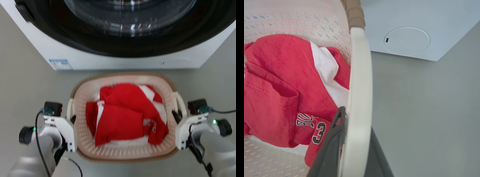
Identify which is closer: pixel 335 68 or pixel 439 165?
pixel 335 68

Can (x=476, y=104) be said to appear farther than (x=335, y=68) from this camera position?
Yes

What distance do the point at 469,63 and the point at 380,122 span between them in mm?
333

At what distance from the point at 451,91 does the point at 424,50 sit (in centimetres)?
15.2

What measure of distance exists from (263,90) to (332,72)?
9.9 cm

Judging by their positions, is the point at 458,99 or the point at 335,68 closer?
the point at 335,68

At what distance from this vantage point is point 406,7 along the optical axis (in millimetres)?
229

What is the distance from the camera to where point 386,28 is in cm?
29.5

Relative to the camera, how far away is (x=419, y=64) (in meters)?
0.407

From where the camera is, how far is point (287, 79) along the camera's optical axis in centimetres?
15.9

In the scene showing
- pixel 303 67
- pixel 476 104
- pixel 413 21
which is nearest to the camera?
pixel 303 67

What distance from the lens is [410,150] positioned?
1.120 feet

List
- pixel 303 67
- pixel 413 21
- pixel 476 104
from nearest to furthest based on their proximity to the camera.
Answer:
pixel 303 67, pixel 413 21, pixel 476 104

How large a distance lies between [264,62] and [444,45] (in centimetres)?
38.4

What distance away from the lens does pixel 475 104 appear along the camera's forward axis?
364 millimetres

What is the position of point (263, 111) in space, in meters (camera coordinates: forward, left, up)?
(0.152, 0.138, -0.032)

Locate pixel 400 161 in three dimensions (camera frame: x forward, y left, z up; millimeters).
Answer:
(334, -104, -198)

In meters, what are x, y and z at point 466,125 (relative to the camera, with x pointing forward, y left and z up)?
(0.350, -0.287, -0.100)

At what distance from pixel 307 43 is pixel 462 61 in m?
0.460

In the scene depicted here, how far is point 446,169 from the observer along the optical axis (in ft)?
1.060

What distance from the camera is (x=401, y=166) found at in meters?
0.330

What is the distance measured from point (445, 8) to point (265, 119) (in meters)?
0.343

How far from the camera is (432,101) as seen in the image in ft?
1.230
